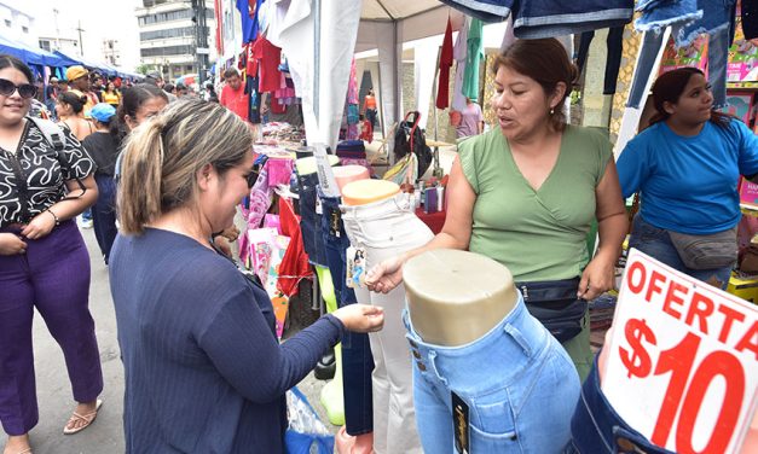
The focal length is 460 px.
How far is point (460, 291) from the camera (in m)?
0.83
